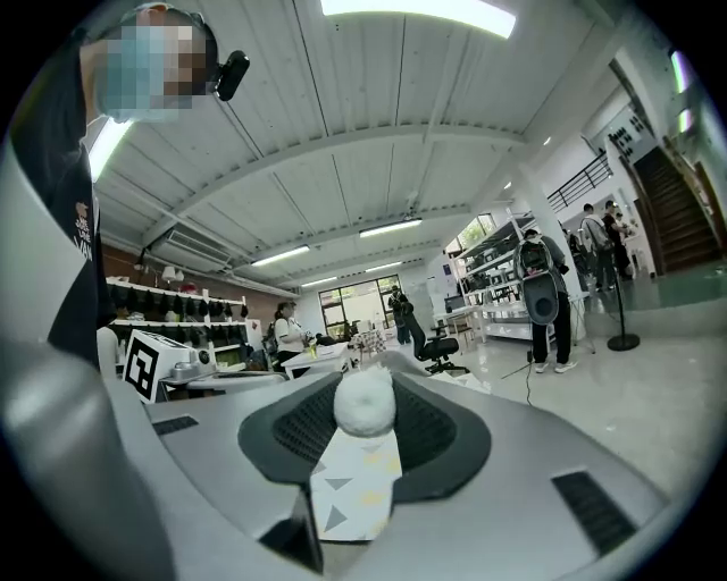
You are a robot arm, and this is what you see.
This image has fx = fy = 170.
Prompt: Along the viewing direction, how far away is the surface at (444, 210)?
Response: 3.409 m

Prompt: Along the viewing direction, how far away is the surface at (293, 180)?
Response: 1.973 m

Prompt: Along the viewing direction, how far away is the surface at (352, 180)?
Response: 2.225 m

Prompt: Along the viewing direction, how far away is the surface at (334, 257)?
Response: 4.532 m

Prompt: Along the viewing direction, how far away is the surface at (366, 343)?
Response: 3.754 m

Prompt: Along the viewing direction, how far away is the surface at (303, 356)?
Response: 1.773 m

